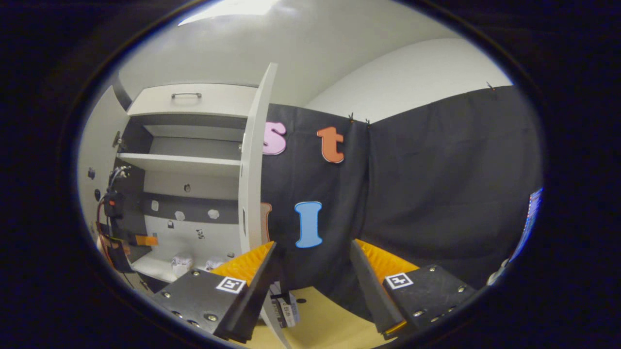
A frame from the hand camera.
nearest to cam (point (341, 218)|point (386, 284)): point (386, 284)
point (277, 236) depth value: 30.8 inches
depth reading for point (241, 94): 15.9 inches
